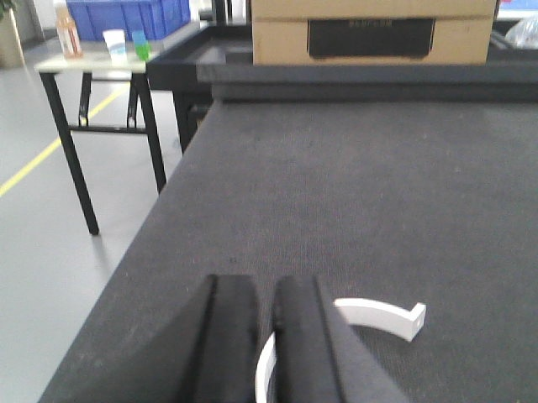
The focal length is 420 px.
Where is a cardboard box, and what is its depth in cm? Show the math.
Position in the image: (299, 31)
Edges: (253, 32), (490, 32)
Apparent size = 490 - 253 = 237 px
Physical size ≈ 47.1 cm
Distance = focal length * physical size / apparent size = 420 * 47.1 / 237 = 83.5 cm
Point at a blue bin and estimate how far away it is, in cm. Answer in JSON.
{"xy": [160, 17], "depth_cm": 159.7}
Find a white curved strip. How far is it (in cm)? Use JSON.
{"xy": [380, 315], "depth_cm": 37.5}
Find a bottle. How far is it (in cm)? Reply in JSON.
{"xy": [65, 25], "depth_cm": 145.8}
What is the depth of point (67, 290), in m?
1.548
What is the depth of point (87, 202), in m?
1.798
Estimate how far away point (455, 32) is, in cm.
82.9
